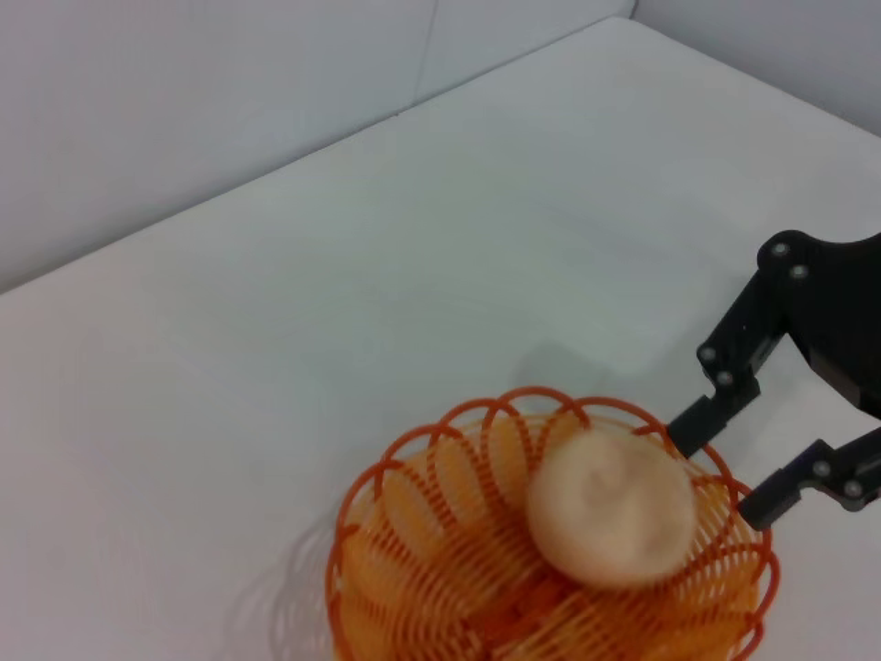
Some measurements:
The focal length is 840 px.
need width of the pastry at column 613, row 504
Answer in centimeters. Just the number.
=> 6.2
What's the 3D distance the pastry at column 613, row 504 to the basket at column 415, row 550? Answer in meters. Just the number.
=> 0.077
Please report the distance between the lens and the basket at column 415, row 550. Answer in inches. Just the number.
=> 12.7
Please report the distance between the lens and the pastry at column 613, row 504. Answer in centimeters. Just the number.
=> 30.7
